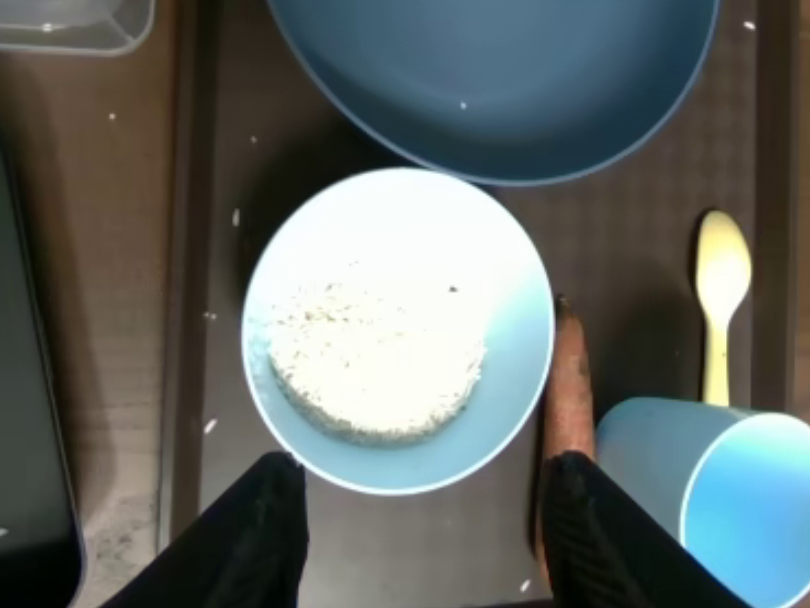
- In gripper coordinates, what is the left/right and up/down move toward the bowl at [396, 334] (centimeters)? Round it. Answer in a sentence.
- To line the gripper up with the bowl at [396, 334] in its own frame, it should move 1 cm left and 10 cm down.
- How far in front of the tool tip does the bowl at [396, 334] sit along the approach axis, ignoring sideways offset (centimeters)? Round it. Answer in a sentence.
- The fingertips would draw even with the bowl at [396, 334] after a forward move of 18 cm.
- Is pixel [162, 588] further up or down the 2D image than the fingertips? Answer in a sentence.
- Pixel [162, 588] is further down in the 2D image.
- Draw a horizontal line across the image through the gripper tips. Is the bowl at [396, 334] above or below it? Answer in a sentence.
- In the image, the bowl at [396, 334] is above the gripper tips.
